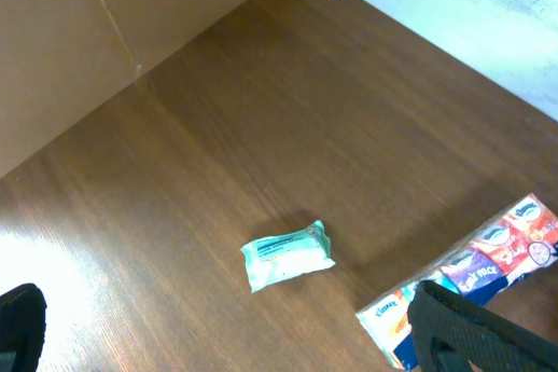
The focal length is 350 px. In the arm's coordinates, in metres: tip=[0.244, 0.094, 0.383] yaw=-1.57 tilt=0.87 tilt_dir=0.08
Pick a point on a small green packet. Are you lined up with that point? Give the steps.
Small green packet: at (284, 257)
Going straight down, the gripper lands at: (265, 326)
Gap right in the image ≈ 0.027 m
Gap up in the image ≈ 0.082 m
Image right, in the arm's axes = (cos(yaw), sin(yaw)) = (cos(-1.57), sin(-1.57)) = (0.001, -1.000)
Image up, in the arm's axes = (-sin(yaw), cos(yaw)) = (1.000, 0.001)
Move = gap right × image right + gap up × image up = 0.027 × (0.001, -1.000) + 0.082 × (1.000, 0.001) = (0.082, -0.027) m
New position = tip + move = (0.244, 0.094) + (0.082, -0.027) = (0.326, 0.067) m
Length of the move = √(0.082² + (-0.027)²) = 0.086 m
Lined up (within 0.02 m)? 0.086 ≥ 0.02, so no
